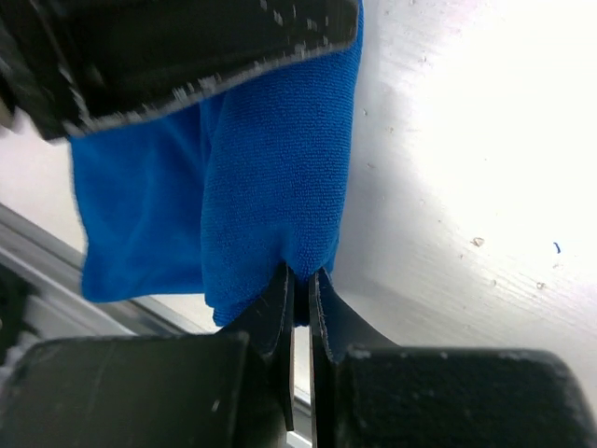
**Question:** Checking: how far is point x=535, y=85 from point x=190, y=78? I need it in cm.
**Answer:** 13.4 cm

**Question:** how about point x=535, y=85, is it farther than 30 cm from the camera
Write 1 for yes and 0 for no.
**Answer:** 0

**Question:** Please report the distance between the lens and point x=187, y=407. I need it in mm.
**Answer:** 30 mm

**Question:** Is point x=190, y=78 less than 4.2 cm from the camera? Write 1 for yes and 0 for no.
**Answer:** 0

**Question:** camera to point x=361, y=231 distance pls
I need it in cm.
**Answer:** 17.5 cm

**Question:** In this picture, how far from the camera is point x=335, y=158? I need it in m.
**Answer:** 0.131 m

